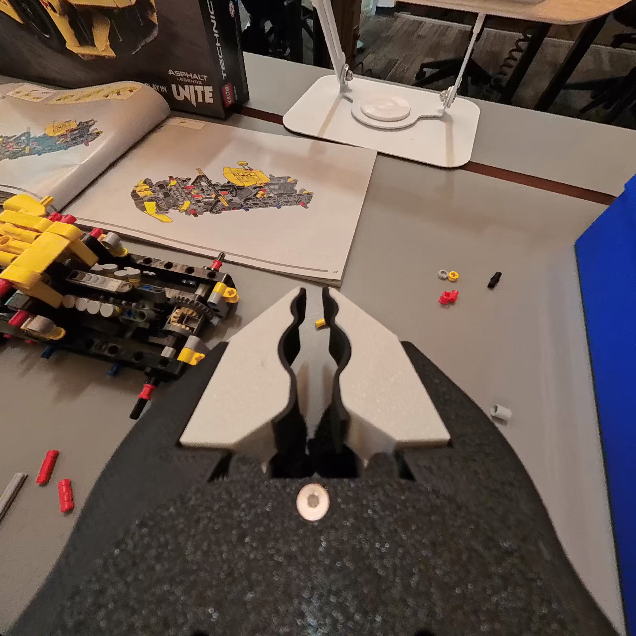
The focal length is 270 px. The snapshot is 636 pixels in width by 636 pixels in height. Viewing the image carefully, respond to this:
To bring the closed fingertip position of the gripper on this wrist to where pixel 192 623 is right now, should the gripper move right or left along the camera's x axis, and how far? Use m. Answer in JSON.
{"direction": "left", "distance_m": 0.017}

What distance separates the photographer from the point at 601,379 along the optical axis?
0.170 metres

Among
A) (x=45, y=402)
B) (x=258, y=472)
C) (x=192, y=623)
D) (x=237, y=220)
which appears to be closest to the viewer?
(x=192, y=623)

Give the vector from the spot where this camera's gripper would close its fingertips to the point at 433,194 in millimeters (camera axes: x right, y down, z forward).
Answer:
(117, -109, 117)

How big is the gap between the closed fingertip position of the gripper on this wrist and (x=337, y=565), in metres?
0.123

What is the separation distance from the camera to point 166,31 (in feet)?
0.893

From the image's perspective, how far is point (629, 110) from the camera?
161.6 cm

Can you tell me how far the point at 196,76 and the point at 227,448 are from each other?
39.7cm

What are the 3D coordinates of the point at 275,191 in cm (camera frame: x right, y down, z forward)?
(-4.2, -12.4, 26.3)

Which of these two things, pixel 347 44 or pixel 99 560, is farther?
pixel 347 44

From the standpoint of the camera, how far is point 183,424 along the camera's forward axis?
68 millimetres

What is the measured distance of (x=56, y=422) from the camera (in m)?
0.159

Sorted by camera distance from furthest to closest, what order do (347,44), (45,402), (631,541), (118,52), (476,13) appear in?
(476,13) → (347,44) → (118,52) → (45,402) → (631,541)

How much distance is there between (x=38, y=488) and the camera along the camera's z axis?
0.142 m

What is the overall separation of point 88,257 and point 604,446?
32.9 centimetres

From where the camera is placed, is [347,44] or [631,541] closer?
[631,541]

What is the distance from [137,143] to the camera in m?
0.296

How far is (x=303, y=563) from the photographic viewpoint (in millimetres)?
42

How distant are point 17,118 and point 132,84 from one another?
5.79 inches

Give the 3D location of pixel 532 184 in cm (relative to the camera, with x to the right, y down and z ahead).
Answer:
(22.5, -14.0, 28.0)

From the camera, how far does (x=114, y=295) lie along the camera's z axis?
0.160 meters

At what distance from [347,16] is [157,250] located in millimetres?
2416

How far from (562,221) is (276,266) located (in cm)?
27.2

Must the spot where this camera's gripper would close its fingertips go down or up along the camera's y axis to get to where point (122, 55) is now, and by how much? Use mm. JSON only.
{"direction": "up", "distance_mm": 283}

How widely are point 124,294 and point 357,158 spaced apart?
0.264 metres

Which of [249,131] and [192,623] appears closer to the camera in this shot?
[192,623]

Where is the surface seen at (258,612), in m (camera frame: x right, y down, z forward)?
(-0.008, 0.042, 0.038)
